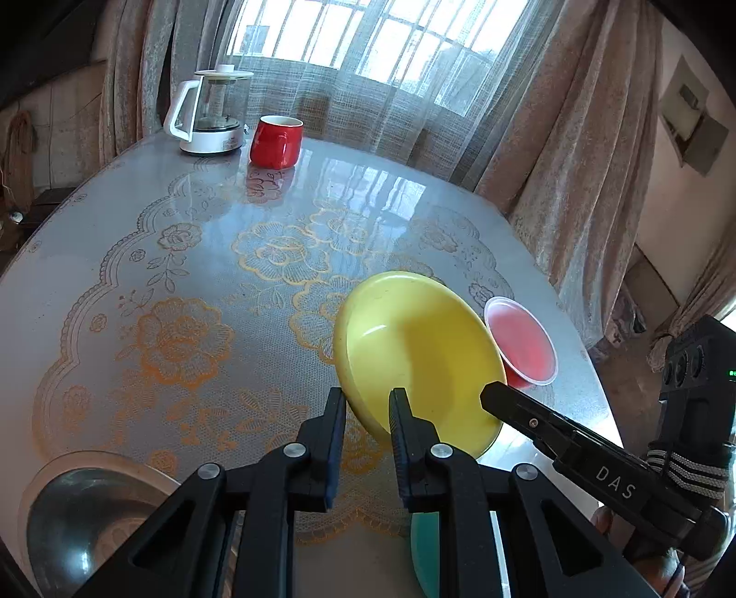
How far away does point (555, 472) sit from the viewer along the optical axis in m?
0.24

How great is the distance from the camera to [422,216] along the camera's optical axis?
0.49 metres

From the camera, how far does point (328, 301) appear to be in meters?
0.28

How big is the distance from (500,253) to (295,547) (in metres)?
0.58

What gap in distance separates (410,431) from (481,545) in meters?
0.05

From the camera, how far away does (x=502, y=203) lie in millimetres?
866

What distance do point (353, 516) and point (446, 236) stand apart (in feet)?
1.47

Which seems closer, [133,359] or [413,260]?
[133,359]

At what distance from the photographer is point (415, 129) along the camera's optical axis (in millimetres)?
809

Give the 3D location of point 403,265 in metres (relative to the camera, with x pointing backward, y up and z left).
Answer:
(-0.367, 0.073, -0.049)

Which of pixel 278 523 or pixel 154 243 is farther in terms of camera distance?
pixel 154 243

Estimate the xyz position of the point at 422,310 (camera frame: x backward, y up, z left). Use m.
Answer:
(-0.183, 0.006, -0.037)

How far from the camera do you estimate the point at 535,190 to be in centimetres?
75.1

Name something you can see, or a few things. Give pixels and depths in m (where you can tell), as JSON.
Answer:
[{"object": "metal bowl", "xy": [78, 520]}, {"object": "red mug", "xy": [276, 140], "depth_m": 0.375}, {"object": "glass kettle", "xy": [212, 111]}, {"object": "yellow bowl", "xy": [418, 356], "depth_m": 0.181}, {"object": "green dish", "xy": [426, 552], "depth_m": 0.144}]

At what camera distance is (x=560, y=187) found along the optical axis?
66.4 centimetres

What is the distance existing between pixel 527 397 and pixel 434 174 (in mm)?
981

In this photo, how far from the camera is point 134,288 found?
205 millimetres
